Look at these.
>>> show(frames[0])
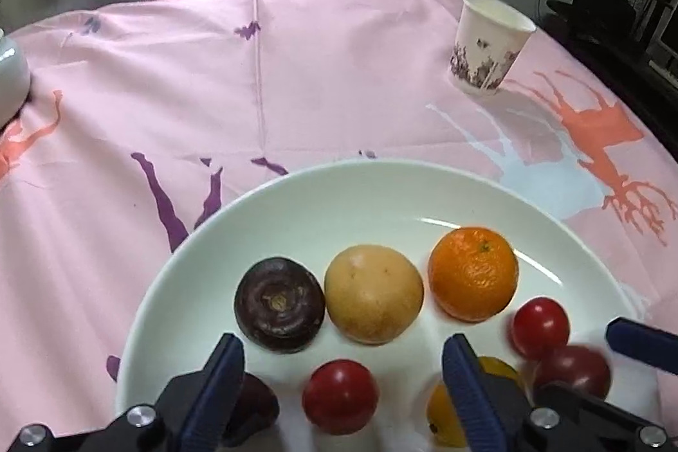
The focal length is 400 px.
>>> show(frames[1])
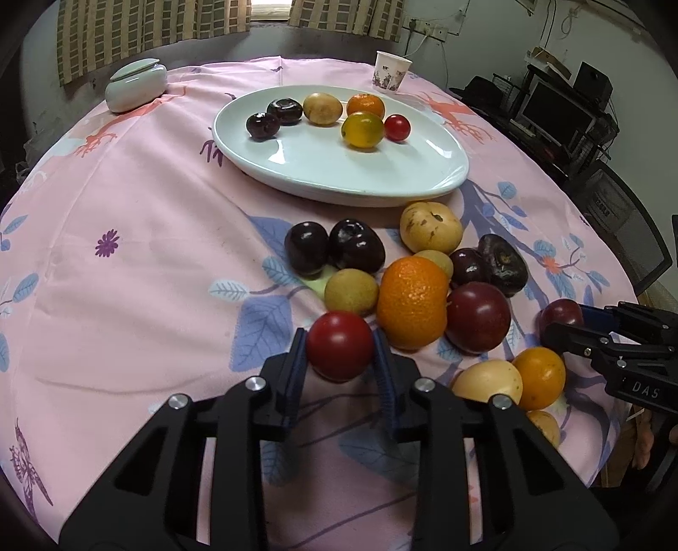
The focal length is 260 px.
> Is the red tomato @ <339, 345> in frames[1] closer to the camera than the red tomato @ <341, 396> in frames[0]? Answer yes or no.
Yes.
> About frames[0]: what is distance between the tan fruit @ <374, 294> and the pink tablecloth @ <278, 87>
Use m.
0.221 metres.
